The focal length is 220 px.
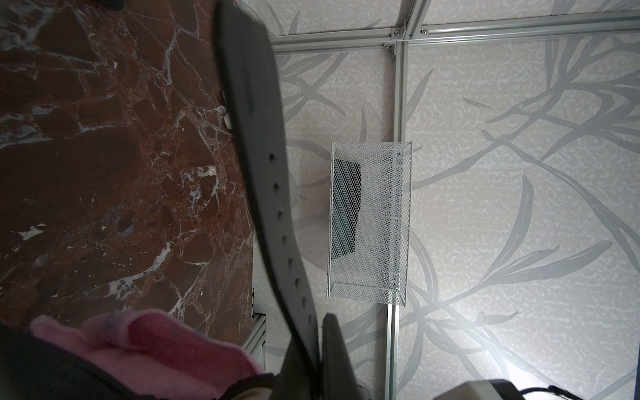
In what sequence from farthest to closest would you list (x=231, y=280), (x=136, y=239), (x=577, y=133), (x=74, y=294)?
1. (x=577, y=133)
2. (x=231, y=280)
3. (x=136, y=239)
4. (x=74, y=294)

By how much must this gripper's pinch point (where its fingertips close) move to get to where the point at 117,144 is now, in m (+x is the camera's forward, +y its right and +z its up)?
(0.143, -0.214, 0.105)

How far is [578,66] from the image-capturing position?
0.537 metres

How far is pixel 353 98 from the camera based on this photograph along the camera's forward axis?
0.622 m

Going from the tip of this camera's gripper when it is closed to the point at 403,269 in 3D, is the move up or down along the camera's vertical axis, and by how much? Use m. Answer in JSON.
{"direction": "down", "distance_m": 0.094}

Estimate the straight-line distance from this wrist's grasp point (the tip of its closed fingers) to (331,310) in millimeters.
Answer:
603

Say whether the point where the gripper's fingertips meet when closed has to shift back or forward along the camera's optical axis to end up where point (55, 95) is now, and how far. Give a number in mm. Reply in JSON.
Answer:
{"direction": "forward", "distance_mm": 92}

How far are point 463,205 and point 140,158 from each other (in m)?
0.675

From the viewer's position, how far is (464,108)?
0.581 metres

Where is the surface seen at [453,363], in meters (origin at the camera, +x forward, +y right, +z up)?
(0.597, 0.359, -0.411)

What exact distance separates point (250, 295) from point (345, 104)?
54.1 centimetres

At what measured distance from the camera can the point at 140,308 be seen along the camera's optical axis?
271mm

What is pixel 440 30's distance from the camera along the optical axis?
21.77 inches

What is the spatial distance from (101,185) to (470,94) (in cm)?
74.3

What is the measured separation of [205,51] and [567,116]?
81.2 cm

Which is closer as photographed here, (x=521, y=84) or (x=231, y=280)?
(x=231, y=280)

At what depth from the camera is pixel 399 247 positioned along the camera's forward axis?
57.3 centimetres

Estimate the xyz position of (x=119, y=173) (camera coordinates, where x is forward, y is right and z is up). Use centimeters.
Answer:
(24.1, -21.4, 2.6)

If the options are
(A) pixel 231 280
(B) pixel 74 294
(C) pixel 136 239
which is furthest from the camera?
(A) pixel 231 280

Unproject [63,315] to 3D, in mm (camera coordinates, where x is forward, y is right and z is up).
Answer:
(197, -225, -96)

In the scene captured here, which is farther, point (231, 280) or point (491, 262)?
point (491, 262)

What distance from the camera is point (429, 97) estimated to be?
593 millimetres

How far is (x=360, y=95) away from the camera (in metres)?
0.618

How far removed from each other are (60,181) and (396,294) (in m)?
0.592

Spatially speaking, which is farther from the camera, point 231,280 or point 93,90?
point 231,280

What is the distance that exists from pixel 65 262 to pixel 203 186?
0.198 m

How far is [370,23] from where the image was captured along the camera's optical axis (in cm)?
56.7
